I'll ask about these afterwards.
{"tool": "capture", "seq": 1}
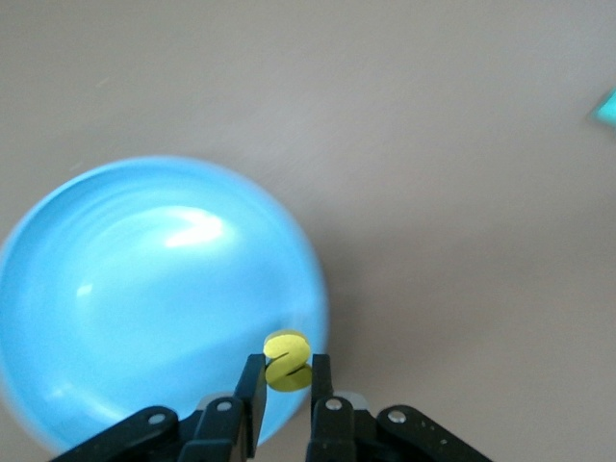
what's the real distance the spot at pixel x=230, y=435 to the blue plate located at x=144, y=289 About 6.3 inches, straight-line.
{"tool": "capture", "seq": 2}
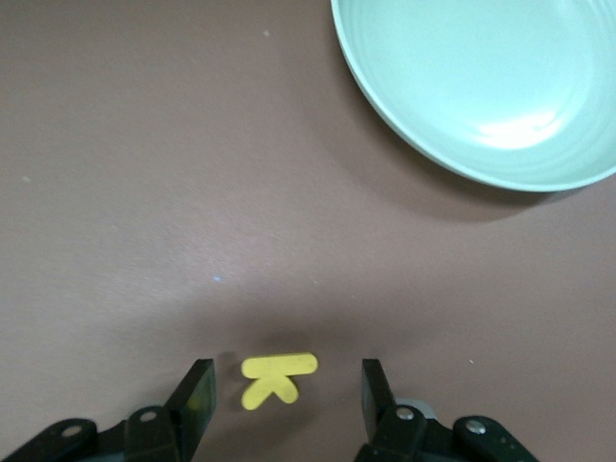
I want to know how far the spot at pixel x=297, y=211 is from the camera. That's 7.4 inches.
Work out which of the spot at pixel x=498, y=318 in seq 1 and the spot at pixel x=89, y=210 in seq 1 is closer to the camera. The spot at pixel x=89, y=210 in seq 1 is nearer.
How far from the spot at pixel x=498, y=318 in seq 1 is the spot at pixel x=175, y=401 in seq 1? They're about 9.0 inches apart.
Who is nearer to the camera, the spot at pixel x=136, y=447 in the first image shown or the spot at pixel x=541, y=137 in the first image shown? The spot at pixel x=136, y=447 in the first image shown is closer.
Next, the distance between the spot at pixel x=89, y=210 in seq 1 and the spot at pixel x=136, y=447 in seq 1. My estimate is 6.7 inches.
